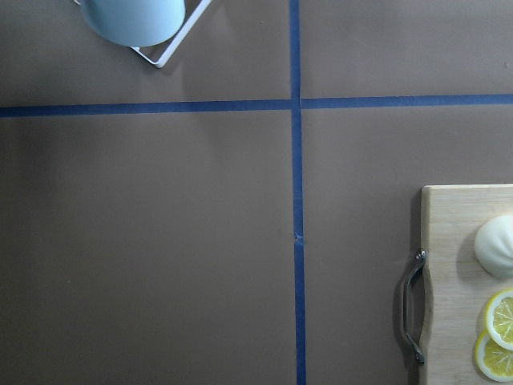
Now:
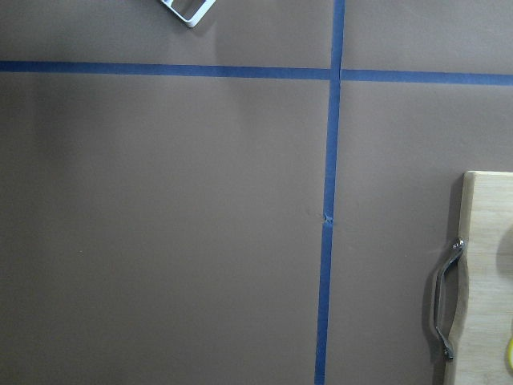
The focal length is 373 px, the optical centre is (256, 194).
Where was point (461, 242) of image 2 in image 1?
[422, 253]
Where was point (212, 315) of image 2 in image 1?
[195, 335]
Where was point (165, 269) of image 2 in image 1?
[148, 294]
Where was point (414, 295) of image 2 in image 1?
[383, 305]
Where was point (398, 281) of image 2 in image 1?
[368, 292]
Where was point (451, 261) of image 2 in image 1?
[416, 270]
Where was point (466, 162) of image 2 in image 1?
[422, 178]
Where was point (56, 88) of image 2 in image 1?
[37, 131]
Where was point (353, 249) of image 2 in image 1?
[323, 265]
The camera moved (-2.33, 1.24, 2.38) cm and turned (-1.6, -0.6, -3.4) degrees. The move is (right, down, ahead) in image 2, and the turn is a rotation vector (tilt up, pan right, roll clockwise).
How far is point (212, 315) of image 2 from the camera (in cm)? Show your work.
Same point in image 1: (195, 335)
Lens distortion: small
With the camera's turn undone = (195, 335) rotated by (1.6, 0.6, 3.4) degrees = (192, 319)
Disparity in x = 192 - 212 = -20 px
Pixels from centre = 192 - 256 = -64 px
Depth = (focal length * move right - pixels from centre * move ahead) / disparity = (373 * (-2.33) - (-64) * 2.38) / (-20) = (-869.09 - (-152.32)) / (-20) = -716.77 / (-20) = 35.8 cm
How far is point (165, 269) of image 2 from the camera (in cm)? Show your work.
Same point in image 1: (148, 294)
Lens distortion: small
With the camera's turn undone = (148, 294) rotated by (1.6, 0.6, 3.4) degrees = (148, 276)
Disparity in x = 148 - 165 = -17 px
Pixels from centre = 148 - 256 = -108 px
Depth = (focal length * move right - pixels from centre * move ahead) / disparity = (373 * (-2.33) - (-108) * 2.38) / (-17) = (-869.09 - (-257.04)) / (-17) = -612.05 / (-17) = 36.0 cm
